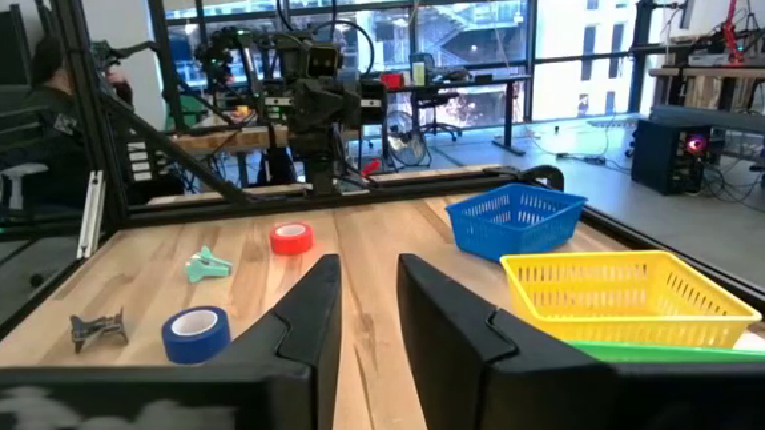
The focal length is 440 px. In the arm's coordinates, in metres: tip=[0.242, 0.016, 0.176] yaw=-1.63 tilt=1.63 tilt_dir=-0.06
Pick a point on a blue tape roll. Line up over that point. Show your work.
Blue tape roll: at (196, 330)
Going straight down, the gripper lands: below the picture
Offset right in the picture ≈ -0.164 m
Offset up in the picture ≈ 0.257 m
Picture right, in the arm's axes = (cos(yaw), sin(yaw)) = (cos(-1.63), sin(-1.63)) = (-0.059, -0.998)
Picture up, in the arm's axes = (-sin(yaw), cos(yaw)) = (0.998, -0.059)
Move = offset right * picture right + offset up * picture up = -0.164 * (-0.059, -0.998) + 0.257 * (0.998, -0.059) = (0.266, 0.149) m
Target = tip + move = (0.242, 0.016) + (0.266, 0.149) = (0.508, 0.165) m
Length of the move = sqrt(0.266^2 + 0.149^2) = 0.305 m
Lined up to begin with (within 0.02 m)? 0.305 >= 0.02, so no
